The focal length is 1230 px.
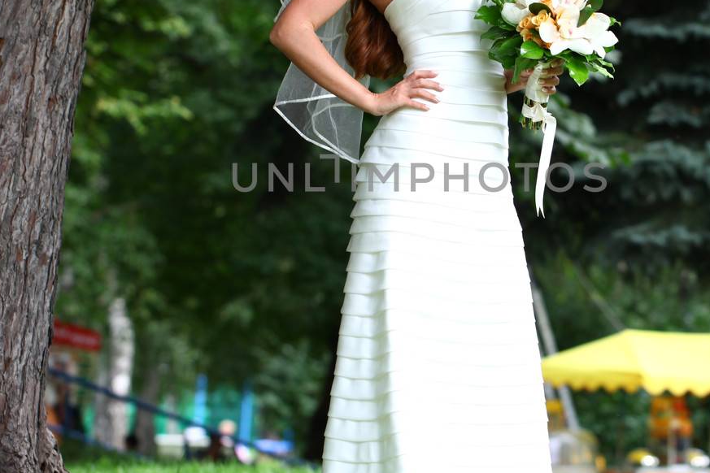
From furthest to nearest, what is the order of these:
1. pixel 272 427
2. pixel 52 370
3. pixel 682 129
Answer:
pixel 272 427
pixel 52 370
pixel 682 129

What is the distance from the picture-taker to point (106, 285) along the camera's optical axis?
21.6m

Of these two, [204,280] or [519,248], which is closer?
[519,248]

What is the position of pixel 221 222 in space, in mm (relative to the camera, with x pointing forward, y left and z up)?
(21091, 2260, 247)

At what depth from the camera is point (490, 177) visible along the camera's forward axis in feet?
13.5

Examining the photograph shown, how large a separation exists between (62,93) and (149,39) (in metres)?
10.5

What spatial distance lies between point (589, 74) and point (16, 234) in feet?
6.76

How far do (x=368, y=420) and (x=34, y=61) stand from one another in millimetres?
1725

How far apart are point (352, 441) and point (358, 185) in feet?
2.80

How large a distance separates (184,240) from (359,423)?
696 inches

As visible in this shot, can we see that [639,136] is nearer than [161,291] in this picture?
Yes

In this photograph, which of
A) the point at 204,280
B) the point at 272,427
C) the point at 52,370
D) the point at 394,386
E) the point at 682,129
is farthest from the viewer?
the point at 272,427

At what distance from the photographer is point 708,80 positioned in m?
11.7

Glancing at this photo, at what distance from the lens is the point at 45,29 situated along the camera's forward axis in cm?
440

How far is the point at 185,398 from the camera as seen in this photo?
204 ft

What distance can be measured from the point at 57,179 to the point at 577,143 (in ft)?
21.5

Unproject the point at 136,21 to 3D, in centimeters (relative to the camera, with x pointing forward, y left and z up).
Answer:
(1425, 252, 248)

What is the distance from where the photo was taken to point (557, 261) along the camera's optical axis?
44.5ft

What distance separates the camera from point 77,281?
68.5 feet

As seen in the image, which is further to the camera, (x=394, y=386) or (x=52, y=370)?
(x=52, y=370)

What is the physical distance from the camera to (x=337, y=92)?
4.04m

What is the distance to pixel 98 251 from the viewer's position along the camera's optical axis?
792 inches

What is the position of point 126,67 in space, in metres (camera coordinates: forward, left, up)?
(18.21, 3.36, 2.48)
